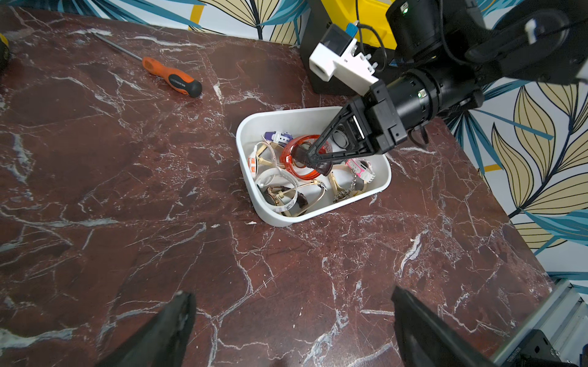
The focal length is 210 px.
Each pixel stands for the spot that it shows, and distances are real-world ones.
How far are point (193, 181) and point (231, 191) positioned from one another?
55 mm

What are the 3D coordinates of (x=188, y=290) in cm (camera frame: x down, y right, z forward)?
(12.0, -12.3, 24.2)

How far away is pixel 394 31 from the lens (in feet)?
0.78

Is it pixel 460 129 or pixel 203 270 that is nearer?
pixel 203 270

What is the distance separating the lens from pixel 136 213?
0.26m

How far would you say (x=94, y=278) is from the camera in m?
0.22

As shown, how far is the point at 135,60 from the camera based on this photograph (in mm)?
354

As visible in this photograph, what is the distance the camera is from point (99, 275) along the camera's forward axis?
0.22 m

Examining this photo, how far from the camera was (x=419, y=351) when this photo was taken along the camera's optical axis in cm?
8.0

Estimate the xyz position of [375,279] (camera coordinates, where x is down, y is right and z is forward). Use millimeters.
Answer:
(144, 131, 328)

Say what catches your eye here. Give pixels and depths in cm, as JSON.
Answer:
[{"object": "translucent orange watch", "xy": [288, 155], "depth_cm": 30.5}]

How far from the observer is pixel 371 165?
0.38 meters

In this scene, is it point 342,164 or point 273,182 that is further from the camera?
point 342,164

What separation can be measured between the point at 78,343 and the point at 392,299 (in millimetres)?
385

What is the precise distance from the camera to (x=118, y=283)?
0.22 metres

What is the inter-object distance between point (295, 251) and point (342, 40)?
0.26m

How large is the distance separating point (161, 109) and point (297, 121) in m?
0.22

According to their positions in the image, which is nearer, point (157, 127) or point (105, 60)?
point (157, 127)
